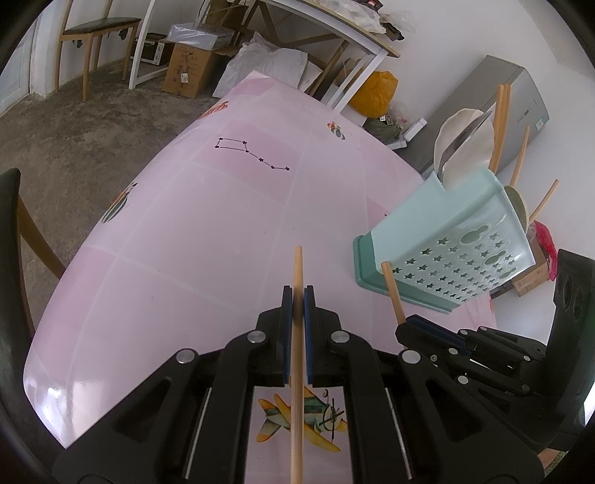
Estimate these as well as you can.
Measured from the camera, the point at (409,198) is 0.167 m away.
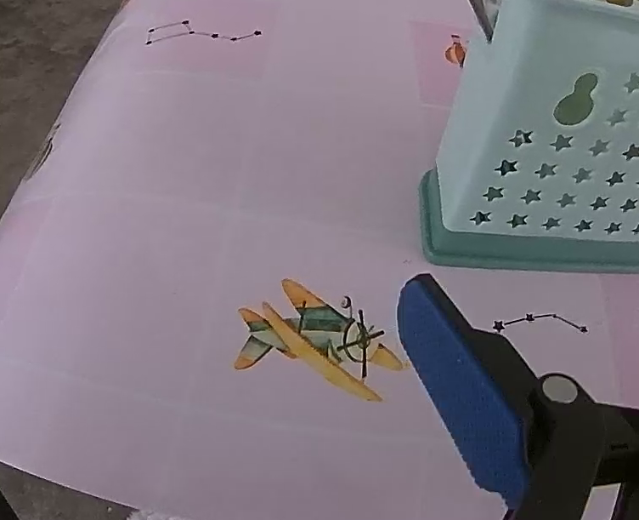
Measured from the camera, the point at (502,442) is 0.080 m away.
